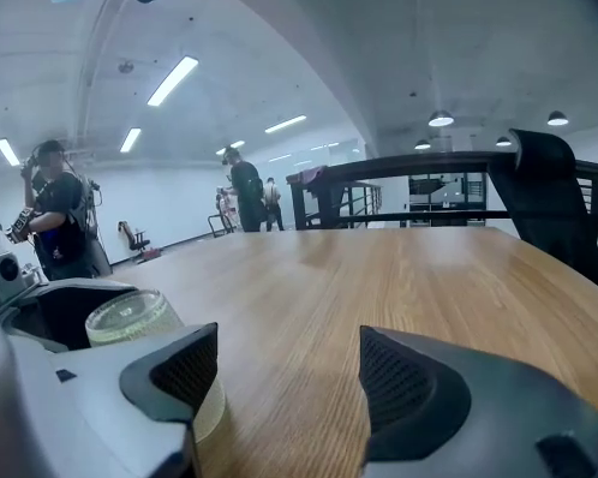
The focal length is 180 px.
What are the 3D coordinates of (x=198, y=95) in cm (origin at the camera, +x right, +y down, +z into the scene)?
(-219.7, -322.9, 307.8)

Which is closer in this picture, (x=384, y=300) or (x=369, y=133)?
(x=384, y=300)

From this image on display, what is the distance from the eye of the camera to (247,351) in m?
0.167

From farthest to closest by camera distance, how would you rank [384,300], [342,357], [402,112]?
[402,112] > [384,300] > [342,357]

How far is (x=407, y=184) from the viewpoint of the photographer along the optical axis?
593.5 cm

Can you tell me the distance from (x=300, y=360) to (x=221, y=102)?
5276 millimetres

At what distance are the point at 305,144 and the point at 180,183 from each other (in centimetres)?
431.4

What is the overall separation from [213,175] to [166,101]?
322.6 centimetres

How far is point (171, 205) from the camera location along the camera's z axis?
5.038 meters

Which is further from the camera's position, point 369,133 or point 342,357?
point 369,133

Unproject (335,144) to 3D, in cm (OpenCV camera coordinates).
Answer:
(114.6, -290.6, 518.7)

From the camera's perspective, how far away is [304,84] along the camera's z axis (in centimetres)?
362.6

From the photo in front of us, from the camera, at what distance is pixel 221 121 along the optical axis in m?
4.420

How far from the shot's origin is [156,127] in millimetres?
3547

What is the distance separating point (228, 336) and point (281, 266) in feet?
0.750

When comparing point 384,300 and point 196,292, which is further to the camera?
point 196,292

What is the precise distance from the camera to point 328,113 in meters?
4.745

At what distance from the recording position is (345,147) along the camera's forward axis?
5.132m

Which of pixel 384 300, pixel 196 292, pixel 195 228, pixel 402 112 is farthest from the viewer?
pixel 195 228

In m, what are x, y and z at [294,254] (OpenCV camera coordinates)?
(-0.011, 0.041, 0.486)

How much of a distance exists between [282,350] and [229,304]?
0.445 feet

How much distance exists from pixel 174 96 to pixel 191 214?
3684mm

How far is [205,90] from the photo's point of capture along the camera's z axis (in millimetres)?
3003
